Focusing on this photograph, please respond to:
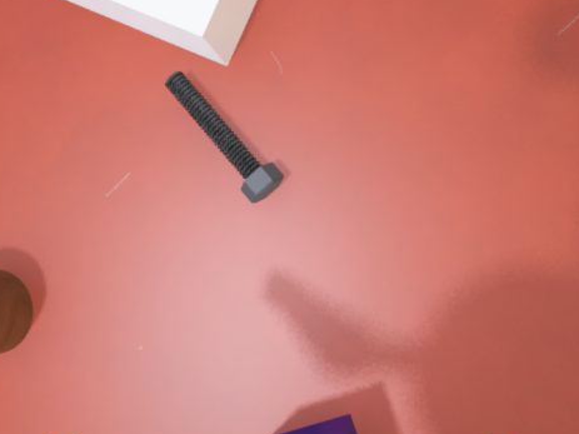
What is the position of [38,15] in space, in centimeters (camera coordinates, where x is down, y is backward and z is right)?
(-9.6, -27.7, -12.0)

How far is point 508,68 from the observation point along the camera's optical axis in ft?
0.796

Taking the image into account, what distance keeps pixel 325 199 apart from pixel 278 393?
0.084 metres

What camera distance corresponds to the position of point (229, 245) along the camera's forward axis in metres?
0.257

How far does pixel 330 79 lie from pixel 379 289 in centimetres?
9.1

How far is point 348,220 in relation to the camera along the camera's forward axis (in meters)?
0.249

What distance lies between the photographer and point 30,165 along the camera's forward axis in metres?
0.273

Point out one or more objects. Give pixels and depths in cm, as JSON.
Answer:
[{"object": "bolt", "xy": [225, 140], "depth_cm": 24.7}]

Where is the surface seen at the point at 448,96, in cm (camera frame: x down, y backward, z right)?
(-4.9, -24.6, 6.5)

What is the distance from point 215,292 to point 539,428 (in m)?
0.140

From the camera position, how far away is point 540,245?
0.779ft

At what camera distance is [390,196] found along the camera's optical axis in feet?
0.811

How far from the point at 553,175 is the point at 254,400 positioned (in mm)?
152

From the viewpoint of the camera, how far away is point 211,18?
0.738 ft

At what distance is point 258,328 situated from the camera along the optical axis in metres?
0.253
